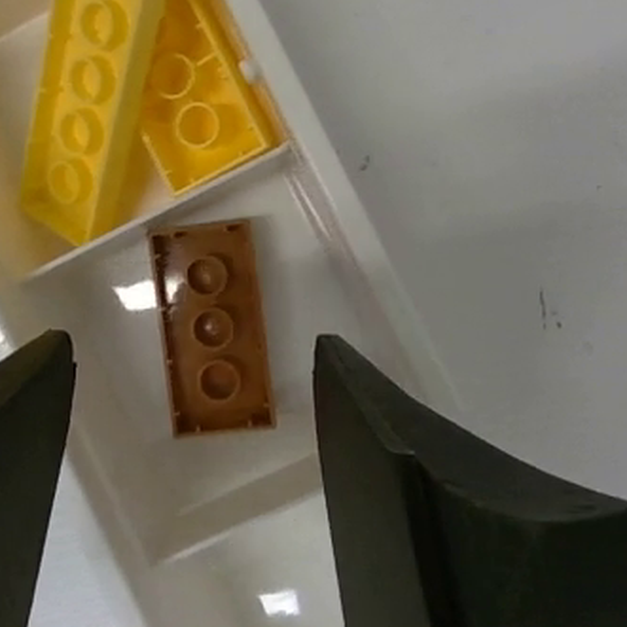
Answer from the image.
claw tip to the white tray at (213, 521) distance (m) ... 0.089
